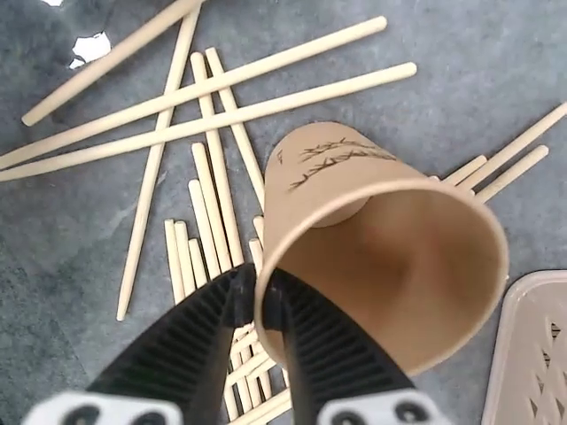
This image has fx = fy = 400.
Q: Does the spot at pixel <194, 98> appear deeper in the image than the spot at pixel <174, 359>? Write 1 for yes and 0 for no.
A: 1
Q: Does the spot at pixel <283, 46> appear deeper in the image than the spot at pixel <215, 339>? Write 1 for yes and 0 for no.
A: 1
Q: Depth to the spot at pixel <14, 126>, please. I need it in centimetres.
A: 17.9
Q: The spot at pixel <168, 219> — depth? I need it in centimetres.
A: 19.8
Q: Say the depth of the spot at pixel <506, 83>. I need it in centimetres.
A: 18.6
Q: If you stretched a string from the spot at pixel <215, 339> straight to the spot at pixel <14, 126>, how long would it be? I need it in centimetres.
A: 15.1
